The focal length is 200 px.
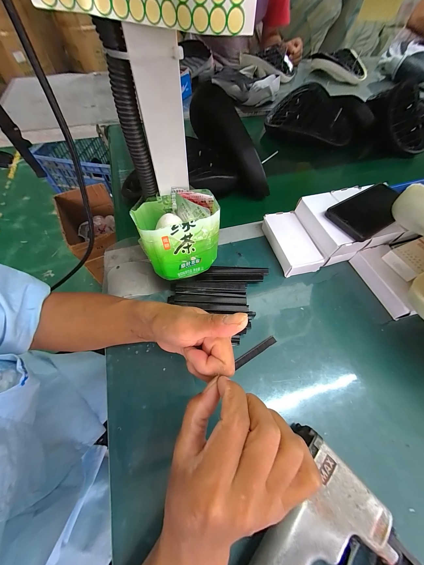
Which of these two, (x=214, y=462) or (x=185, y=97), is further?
(x=185, y=97)

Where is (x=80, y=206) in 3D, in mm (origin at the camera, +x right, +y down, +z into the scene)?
(-692, -399, 1059)

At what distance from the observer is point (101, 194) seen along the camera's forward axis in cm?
114.5

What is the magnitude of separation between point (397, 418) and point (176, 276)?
34.1cm

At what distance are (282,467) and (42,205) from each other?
212.0 cm

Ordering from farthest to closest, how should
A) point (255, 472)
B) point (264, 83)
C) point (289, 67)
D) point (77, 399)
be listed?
point (289, 67)
point (264, 83)
point (77, 399)
point (255, 472)

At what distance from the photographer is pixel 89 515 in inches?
12.37

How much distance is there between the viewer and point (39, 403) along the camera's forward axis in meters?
0.33

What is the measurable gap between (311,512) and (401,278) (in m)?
0.33

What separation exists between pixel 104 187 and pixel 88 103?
0.46 m

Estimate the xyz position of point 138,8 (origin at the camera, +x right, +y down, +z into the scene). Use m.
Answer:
(-0.049, -0.183, 0.134)

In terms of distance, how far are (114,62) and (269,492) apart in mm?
329

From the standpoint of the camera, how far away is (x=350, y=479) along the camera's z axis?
191 mm

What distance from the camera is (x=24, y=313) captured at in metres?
0.25

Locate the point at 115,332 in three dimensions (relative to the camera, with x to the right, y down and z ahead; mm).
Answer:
(-114, 60, 237)

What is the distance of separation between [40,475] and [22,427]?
0.09 meters

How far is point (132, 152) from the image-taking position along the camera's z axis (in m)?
0.22

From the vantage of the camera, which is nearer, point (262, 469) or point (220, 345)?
point (262, 469)

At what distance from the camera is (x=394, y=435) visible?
0.24 metres

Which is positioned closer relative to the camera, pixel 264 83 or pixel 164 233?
pixel 164 233

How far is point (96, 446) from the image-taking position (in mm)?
357

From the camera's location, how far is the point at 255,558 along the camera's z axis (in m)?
0.18

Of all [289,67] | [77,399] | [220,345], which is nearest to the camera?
[220,345]
